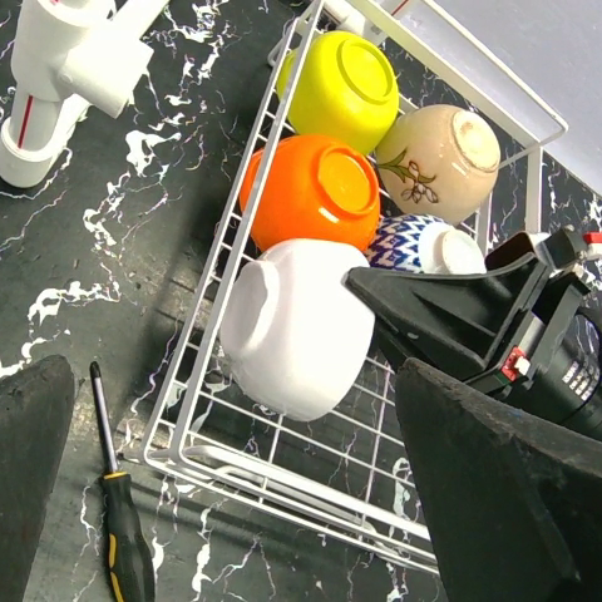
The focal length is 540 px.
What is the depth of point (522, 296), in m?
0.292
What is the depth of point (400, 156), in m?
0.469
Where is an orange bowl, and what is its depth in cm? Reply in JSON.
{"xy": [319, 203], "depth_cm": 37.2}
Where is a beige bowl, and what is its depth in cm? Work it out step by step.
Pixel: (437, 149)
Edge pixels: (378, 146), (496, 175)
Size in pixels = sqrt((496 - 378)^2 + (175 - 146)^2) = 122 px
Actual size ≈ 10.4 cm
Depth = focal length * actual size / size in pixels = 540 * 10.4 / 122 = 46.0 cm
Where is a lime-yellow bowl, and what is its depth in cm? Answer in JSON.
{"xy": [345, 97], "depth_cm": 42.2}
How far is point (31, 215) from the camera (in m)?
0.370
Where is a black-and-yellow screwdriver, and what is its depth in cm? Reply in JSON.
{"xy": [127, 544], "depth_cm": 32.2}
